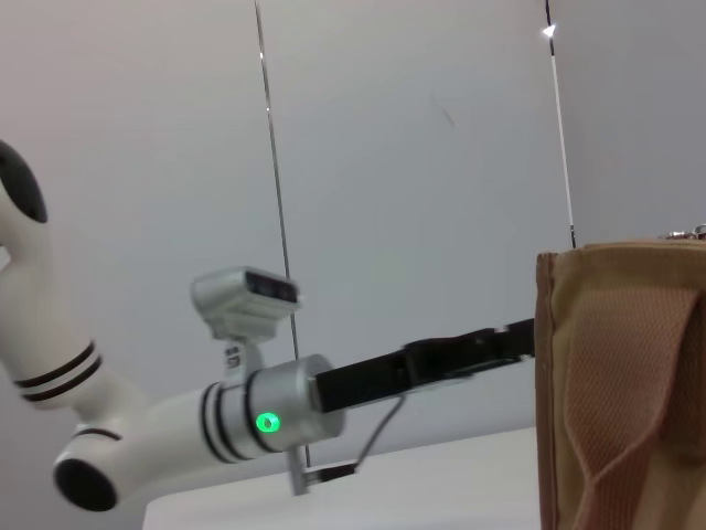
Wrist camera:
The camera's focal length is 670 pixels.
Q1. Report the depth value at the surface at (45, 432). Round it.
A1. 76 cm.

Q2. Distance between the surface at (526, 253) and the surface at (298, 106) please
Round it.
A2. 35 cm.

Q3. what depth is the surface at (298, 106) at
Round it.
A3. 82 cm.

